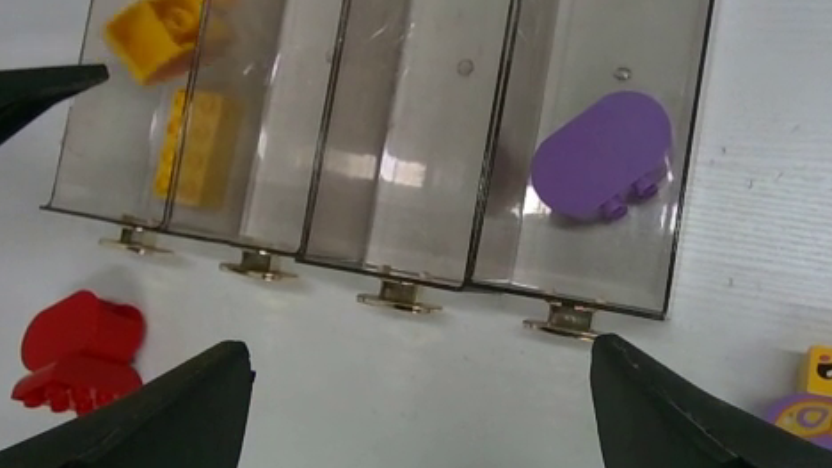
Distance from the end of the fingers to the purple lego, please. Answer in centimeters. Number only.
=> 17.8
